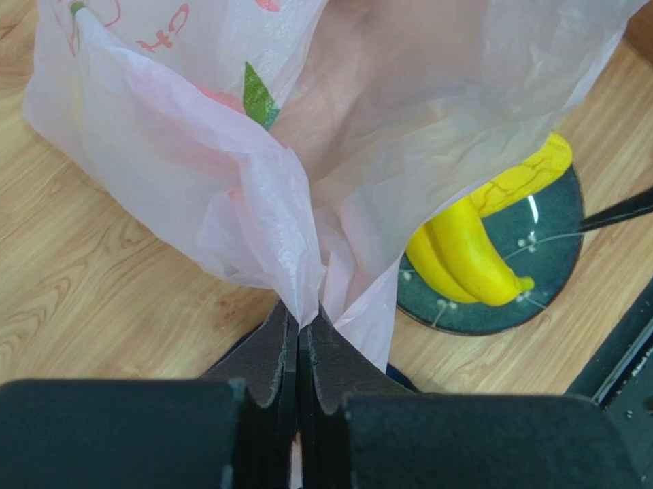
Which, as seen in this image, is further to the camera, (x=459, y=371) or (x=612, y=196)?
(x=612, y=196)

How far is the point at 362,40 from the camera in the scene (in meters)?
0.40

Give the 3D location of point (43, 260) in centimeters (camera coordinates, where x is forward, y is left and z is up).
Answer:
(33.8, 22.7, -1.3)

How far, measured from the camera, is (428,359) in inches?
15.28

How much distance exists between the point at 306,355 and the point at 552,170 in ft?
1.07

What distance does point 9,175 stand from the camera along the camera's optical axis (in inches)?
13.34

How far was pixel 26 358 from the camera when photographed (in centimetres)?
32.9

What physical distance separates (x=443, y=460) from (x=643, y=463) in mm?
504

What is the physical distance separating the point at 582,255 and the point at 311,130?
0.911 ft

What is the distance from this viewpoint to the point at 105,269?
1.136ft

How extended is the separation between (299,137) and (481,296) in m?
0.20

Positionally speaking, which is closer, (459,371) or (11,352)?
(11,352)

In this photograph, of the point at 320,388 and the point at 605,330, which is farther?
the point at 605,330

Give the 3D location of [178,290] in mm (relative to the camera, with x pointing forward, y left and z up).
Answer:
(355, 122, -38)

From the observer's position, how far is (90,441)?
0.03m

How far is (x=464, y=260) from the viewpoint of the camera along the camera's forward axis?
0.33 m

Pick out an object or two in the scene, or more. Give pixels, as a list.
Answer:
- pink plastic bag (198, 174)

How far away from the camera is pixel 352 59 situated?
0.40 meters
